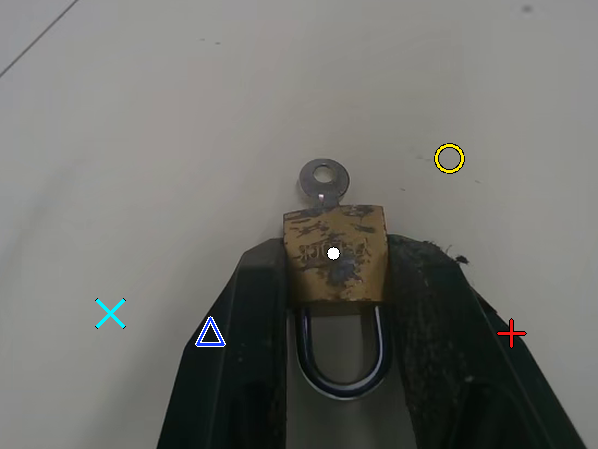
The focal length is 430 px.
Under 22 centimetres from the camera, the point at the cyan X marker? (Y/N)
Y
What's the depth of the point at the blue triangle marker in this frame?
6.8 centimetres
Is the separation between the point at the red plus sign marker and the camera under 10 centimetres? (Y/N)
Y
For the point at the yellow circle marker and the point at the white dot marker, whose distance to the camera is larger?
the point at the yellow circle marker
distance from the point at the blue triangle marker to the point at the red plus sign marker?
4.6 centimetres
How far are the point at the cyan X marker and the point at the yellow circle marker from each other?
9.3 centimetres
